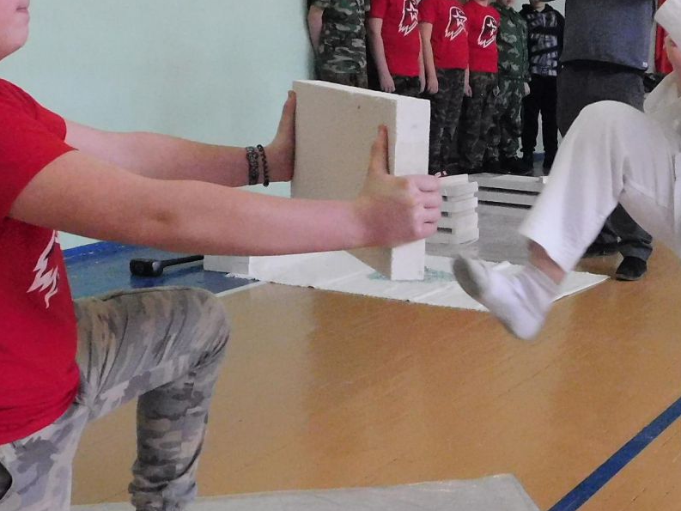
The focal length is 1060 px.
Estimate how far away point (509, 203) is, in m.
6.520
